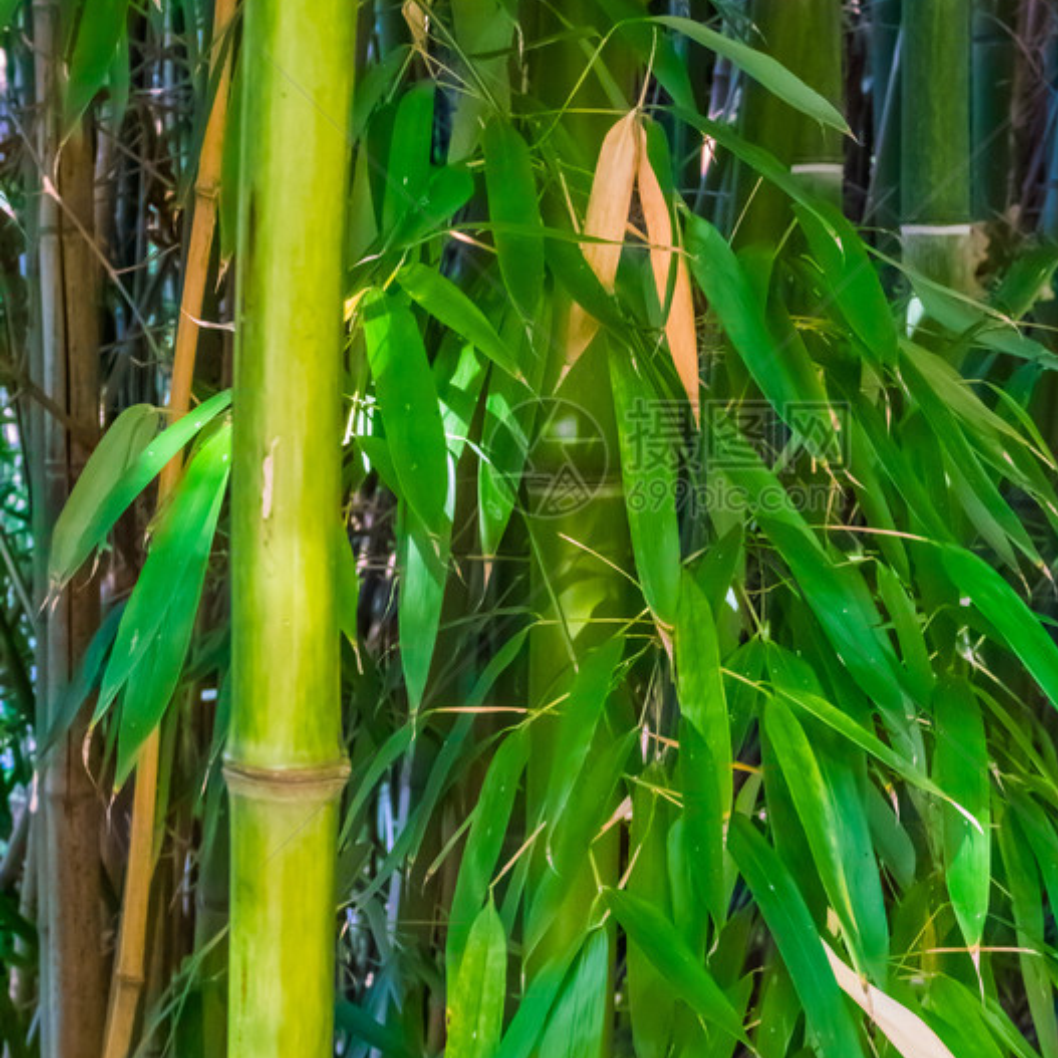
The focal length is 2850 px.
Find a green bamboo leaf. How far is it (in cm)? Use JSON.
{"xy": [703, 743], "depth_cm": 111.6}
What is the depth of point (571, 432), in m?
1.198
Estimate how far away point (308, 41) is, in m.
1.045
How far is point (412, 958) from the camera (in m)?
1.493
